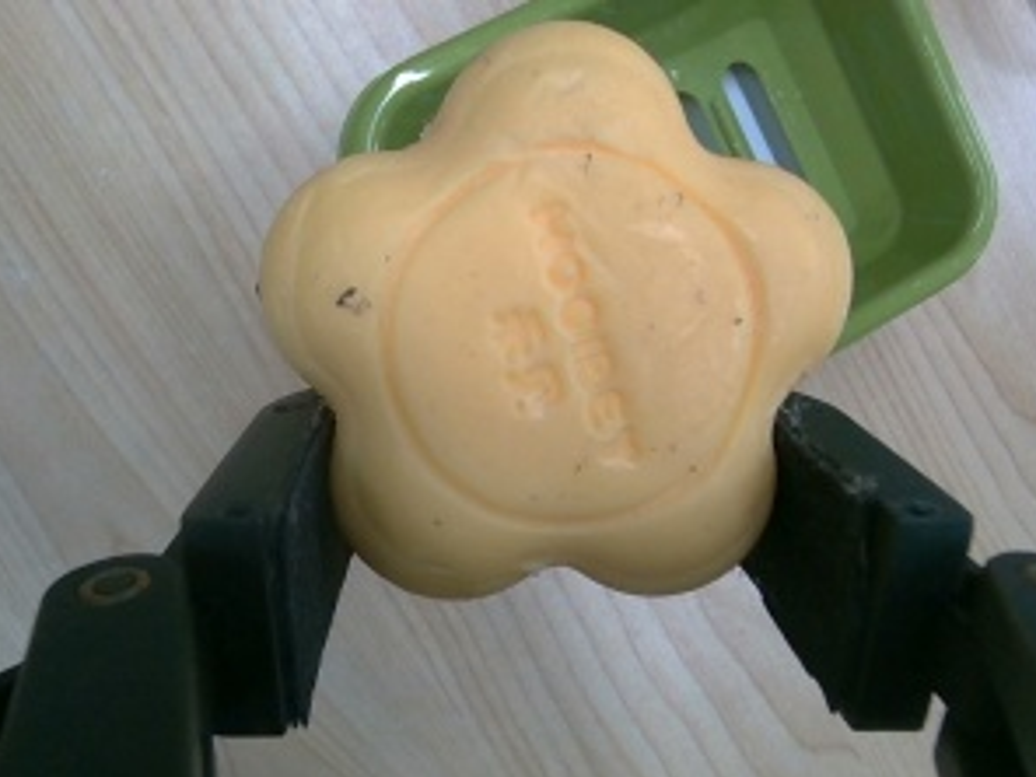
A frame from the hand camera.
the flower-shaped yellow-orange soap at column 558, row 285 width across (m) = 0.05
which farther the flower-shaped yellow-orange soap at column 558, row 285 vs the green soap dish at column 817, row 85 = green soap dish
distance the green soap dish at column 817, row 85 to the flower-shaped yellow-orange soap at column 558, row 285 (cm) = 15
